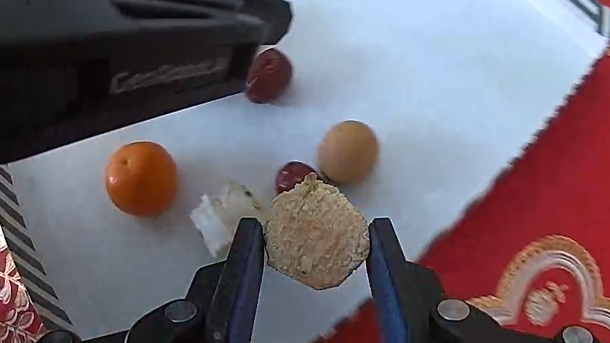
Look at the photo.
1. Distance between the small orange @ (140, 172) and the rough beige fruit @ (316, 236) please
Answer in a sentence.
Measured point to point, the small orange @ (140, 172) and the rough beige fruit @ (316, 236) are 8.5 centimetres apart.
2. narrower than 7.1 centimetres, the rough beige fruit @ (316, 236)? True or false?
True.
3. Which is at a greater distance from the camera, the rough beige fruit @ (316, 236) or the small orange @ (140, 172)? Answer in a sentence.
From the camera's viewpoint, the farther of the rough beige fruit @ (316, 236) and the small orange @ (140, 172) is the small orange.
